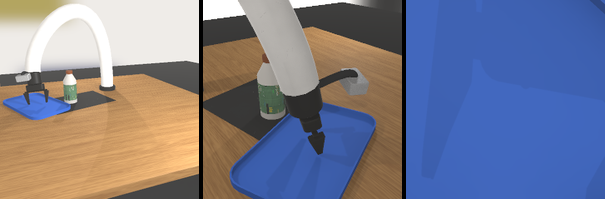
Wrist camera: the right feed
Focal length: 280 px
[request] Report the depth value at the tray at pixel <503, 105>. Report lengths in centimeters. Leave out the unit.
[reply] 13
[request] distance camera point <578, 39>
Report lengths in centimeters. Leave out the unit.
[reply] 12
[request] Please tell me the depth of point <445, 181> as seen from the camera. Report lengths in centimeters. Leave out the unit.
[reply] 14
